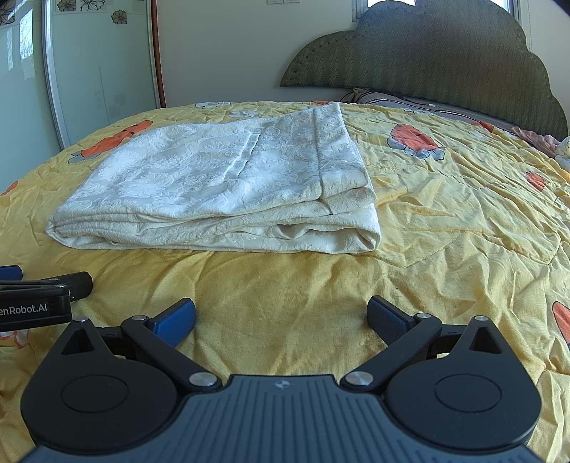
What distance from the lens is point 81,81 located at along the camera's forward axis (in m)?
0.759

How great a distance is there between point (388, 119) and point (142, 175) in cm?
54.5

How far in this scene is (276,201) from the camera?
17.6 cm

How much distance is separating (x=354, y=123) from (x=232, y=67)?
128.3 centimetres

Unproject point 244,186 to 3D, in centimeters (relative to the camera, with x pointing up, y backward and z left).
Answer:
(3.9, -19.4, 2.8)

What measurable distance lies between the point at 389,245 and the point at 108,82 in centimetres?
140.9

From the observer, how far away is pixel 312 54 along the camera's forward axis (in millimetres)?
1253

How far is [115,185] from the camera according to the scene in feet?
0.667

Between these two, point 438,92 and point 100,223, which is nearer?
point 100,223

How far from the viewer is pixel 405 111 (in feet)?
2.177

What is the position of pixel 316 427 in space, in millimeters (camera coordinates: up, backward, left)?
(-37, -42, -7)

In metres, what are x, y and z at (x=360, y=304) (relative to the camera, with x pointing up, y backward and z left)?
(-0.039, -0.149, -0.046)

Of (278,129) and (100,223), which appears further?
(278,129)

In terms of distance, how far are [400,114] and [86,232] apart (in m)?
0.724

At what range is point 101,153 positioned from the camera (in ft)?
1.361

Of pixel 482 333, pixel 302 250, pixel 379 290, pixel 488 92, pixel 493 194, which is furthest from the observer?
pixel 488 92

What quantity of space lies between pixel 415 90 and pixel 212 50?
4.127ft

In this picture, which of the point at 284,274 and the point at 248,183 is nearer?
the point at 284,274

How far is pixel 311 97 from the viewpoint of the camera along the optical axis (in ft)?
4.706

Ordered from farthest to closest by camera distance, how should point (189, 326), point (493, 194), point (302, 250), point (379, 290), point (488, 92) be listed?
point (488, 92)
point (493, 194)
point (302, 250)
point (379, 290)
point (189, 326)

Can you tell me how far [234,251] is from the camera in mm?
181

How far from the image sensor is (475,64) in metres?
1.047

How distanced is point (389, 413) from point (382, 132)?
491 millimetres
